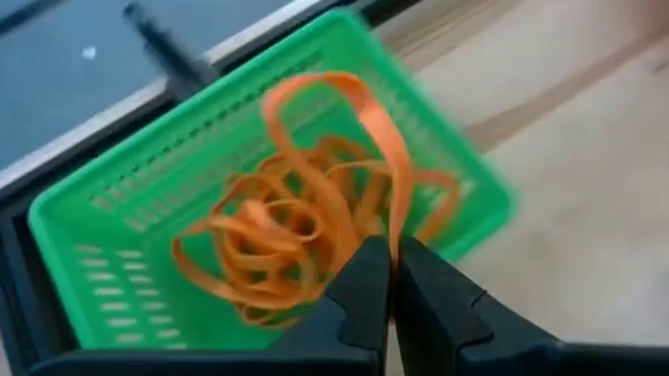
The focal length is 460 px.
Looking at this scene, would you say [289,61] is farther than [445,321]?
Yes

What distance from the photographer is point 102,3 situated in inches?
49.10

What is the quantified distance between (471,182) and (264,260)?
89mm

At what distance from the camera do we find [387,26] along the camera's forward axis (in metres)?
0.256

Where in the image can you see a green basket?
[122, 223]

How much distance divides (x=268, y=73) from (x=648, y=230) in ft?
0.596

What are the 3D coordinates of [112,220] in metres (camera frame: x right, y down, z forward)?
(-0.098, 0.014, 0.207)

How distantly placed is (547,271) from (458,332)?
0.160 meters

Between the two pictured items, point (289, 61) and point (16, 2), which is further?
point (16, 2)

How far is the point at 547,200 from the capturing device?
21.1 cm

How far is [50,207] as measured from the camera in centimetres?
18.2

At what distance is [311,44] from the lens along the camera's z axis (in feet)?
0.637

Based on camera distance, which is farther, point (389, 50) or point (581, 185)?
point (389, 50)

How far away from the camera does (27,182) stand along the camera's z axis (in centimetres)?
22.9

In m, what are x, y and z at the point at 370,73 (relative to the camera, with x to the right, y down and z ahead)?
(0.015, -0.048, 0.192)

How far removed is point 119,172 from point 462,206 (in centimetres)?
13.8

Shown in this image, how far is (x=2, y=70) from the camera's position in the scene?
4.033 ft

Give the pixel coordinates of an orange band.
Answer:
(369, 148)

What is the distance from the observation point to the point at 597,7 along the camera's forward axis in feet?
0.792
